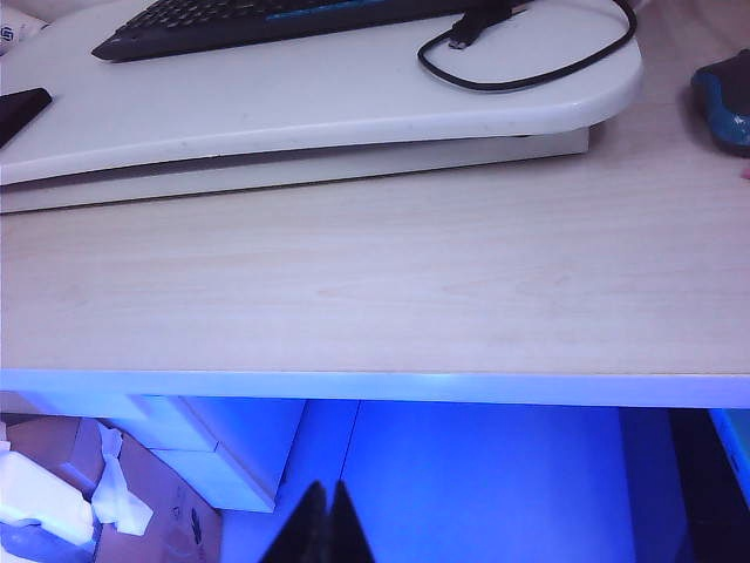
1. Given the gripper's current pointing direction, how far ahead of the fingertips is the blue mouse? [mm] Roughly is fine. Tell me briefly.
Looks like 274 mm.
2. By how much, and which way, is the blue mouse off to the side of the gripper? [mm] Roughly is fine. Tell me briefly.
Roughly 204 mm to the right.
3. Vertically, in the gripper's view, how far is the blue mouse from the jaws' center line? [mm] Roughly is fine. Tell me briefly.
16 mm up in the tool frame.
